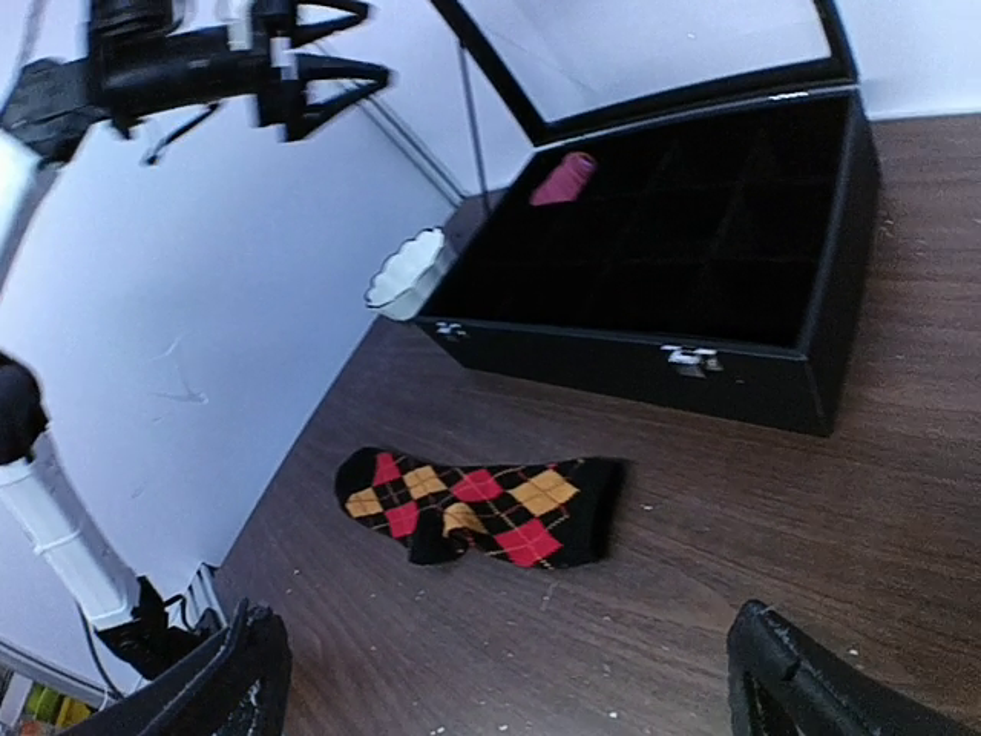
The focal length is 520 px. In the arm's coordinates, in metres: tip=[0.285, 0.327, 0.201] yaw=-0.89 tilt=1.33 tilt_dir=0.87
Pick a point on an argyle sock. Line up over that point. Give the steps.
Argyle sock: at (526, 514)
Spot straight below the gripper: (743, 714)
Error right in the picture: about -0.111 m
Error up in the picture: about 0.161 m
Picture right, in the arm's axes = (cos(yaw), sin(yaw)) = (cos(-0.89), sin(-0.89)) = (0.629, -0.777)
Picture up, in the arm's axes = (-sin(yaw), cos(yaw)) = (0.777, 0.629)
Move = error right * picture right + error up * picture up = -0.111 * (0.629, -0.777) + 0.161 * (0.777, 0.629) = (0.055, 0.188) m
Goal = tip + move = (0.285, 0.327) + (0.055, 0.188) = (0.340, 0.515) m
Length of the move = sqrt(0.055^2 + 0.188^2) = 0.196 m
Lined up already (within 0.02 m)? 0.196 >= 0.02, so no
